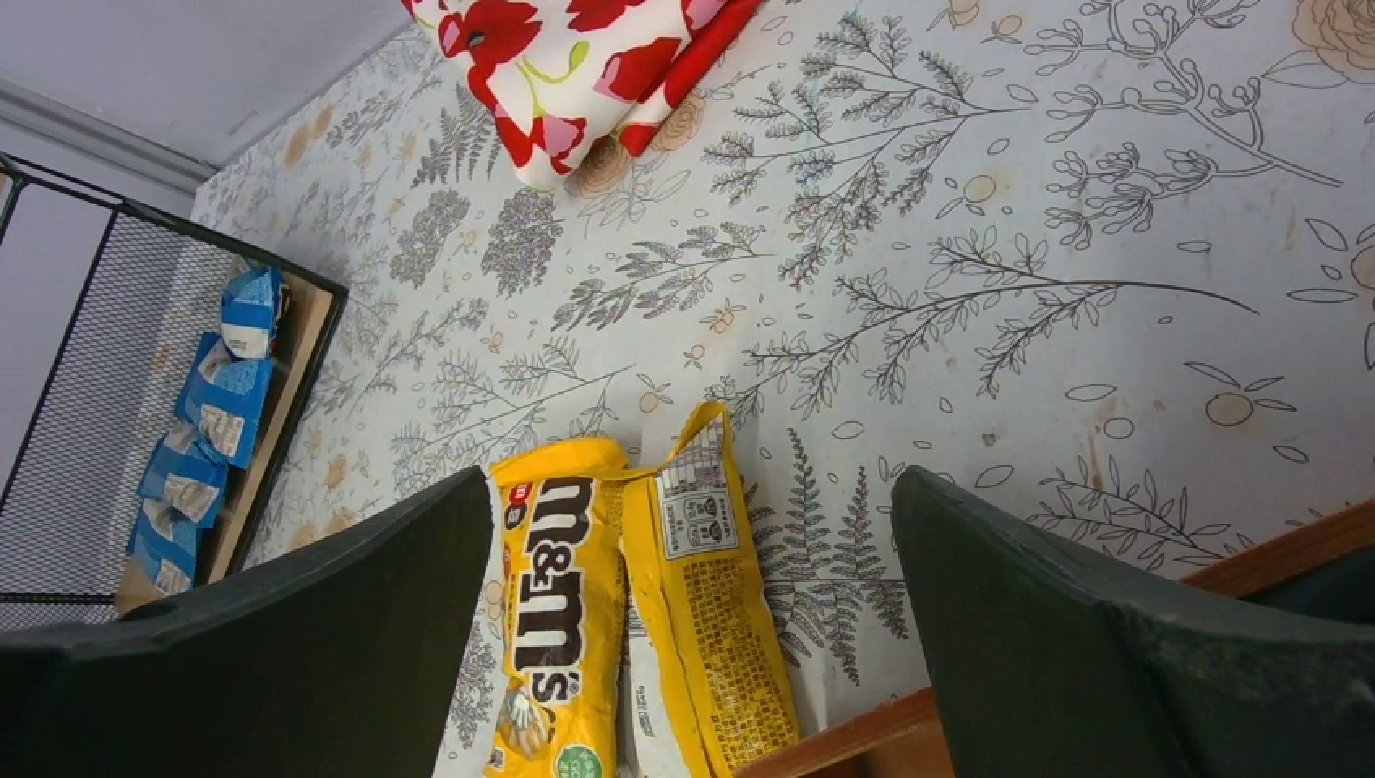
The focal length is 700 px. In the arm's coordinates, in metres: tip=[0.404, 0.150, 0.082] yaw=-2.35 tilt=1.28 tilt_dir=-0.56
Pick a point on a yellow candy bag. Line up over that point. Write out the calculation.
Yellow candy bag: at (556, 511)
Spot straight below the gripper: (849, 525)
Gap right in the image: about -0.104 m
Gap up in the image: about 0.013 m
Image right, in the arm's axes = (cos(yaw), sin(yaw)) = (cos(-2.35), sin(-2.35)) = (-0.703, -0.711)
Image up, in the arm's axes = (-sin(yaw), cos(yaw)) = (0.711, -0.703)
Move = gap right * image right + gap up * image up = -0.104 * (-0.703, -0.711) + 0.013 * (0.711, -0.703) = (0.082, 0.065) m
Target = tip + move = (0.404, 0.150) + (0.082, 0.065) = (0.486, 0.215) m
Distance to move = sqrt(0.082^2 + 0.065^2) = 0.105 m
Lined up already (within 0.02 m)? 0.105 >= 0.02, so no
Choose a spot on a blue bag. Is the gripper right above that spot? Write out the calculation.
Blue bag: at (184, 482)
Spot straight below the gripper: (849, 525)
Gap right in the image: about -0.420 m
Gap up in the image: about 0.061 m
Image right, in the arm's axes = (cos(yaw), sin(yaw)) = (cos(-2.35), sin(-2.35)) = (-0.703, -0.711)
Image up, in the arm's axes = (-sin(yaw), cos(yaw)) = (0.711, -0.703)
Move = gap right * image right + gap up * image up = -0.420 * (-0.703, -0.711) + 0.061 * (0.711, -0.703) = (0.339, 0.256) m
Target = tip + move = (0.404, 0.150) + (0.339, 0.256) = (0.743, 0.406) m
Distance to move = sqrt(0.339^2 + 0.256^2) = 0.425 m
Lined up (within 0.02 m)? 0.425 >= 0.02, so no
